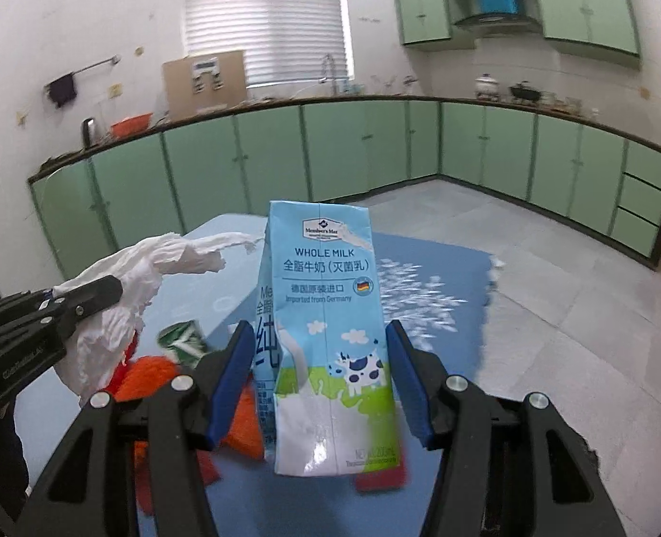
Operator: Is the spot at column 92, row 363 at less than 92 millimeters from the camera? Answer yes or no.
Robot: No
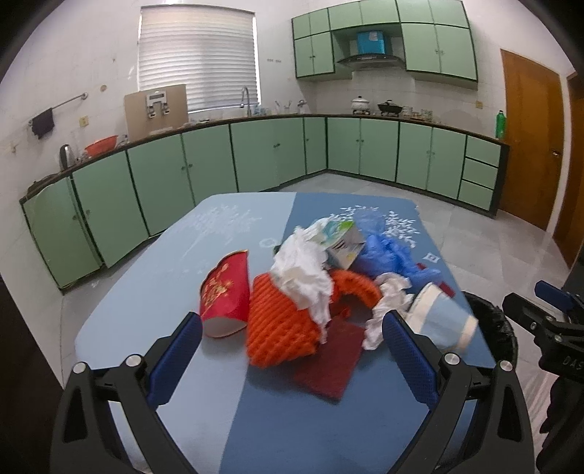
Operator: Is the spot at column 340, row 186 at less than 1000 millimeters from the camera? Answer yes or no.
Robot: No
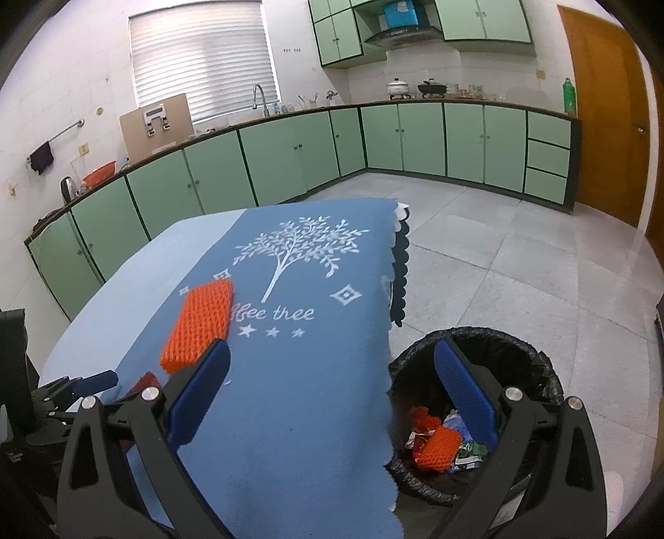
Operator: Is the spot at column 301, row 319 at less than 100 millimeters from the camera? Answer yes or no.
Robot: No
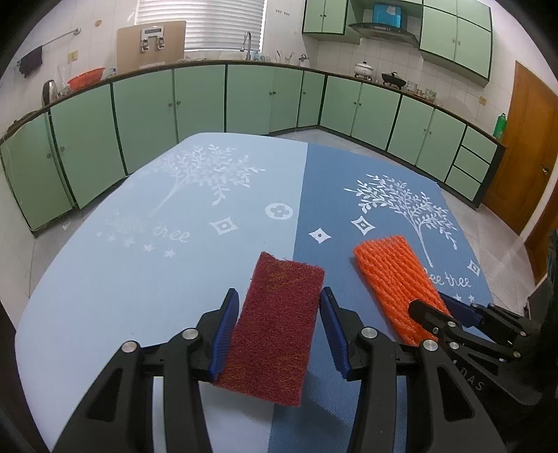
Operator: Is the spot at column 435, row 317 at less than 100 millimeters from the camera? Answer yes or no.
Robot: No
